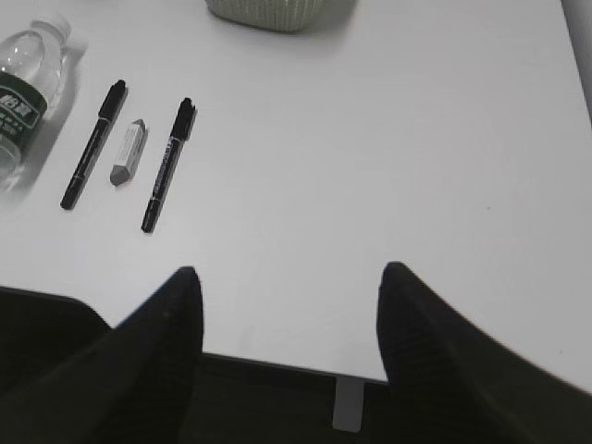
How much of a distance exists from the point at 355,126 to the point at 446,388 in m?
0.373

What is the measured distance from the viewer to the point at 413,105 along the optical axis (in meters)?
0.451

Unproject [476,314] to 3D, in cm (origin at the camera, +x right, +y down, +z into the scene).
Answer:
(13.8, 8.4, 35.3)

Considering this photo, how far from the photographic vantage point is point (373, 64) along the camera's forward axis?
18.75 inches

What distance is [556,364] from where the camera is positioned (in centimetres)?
33.8

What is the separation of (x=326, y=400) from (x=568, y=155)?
317mm

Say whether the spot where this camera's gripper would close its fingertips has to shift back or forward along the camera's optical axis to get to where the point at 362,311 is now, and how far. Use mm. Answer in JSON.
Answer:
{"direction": "forward", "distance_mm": 226}

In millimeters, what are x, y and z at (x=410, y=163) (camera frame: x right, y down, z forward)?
(103, -38, 417)

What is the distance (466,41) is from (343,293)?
327 millimetres

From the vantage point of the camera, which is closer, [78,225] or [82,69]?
[78,225]

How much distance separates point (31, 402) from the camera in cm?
6.3

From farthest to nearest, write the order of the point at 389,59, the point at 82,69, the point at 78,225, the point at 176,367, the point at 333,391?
the point at 389,59, the point at 82,69, the point at 78,225, the point at 333,391, the point at 176,367

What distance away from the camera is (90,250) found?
35.6cm

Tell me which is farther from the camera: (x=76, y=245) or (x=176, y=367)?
(x=76, y=245)

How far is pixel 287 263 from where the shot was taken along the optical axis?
0.362m

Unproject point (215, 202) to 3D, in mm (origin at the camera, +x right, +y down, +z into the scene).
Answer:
(-69, -2, 384)

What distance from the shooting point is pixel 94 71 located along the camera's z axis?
1.459 feet

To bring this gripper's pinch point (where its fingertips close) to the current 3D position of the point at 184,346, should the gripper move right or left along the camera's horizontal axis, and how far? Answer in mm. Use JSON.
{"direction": "left", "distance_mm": 24}

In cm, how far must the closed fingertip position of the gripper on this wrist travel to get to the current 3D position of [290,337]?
22.5

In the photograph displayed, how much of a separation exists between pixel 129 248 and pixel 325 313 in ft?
0.530

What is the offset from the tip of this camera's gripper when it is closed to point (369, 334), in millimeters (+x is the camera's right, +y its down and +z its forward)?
(55, 71, 218)

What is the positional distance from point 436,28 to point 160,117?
316 mm

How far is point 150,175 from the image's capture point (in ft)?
1.288

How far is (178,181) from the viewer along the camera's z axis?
391mm

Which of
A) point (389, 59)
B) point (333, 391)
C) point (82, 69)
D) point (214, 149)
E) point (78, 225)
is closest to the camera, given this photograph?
point (333, 391)

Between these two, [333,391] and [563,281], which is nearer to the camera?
[333,391]

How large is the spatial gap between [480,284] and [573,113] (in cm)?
22.6
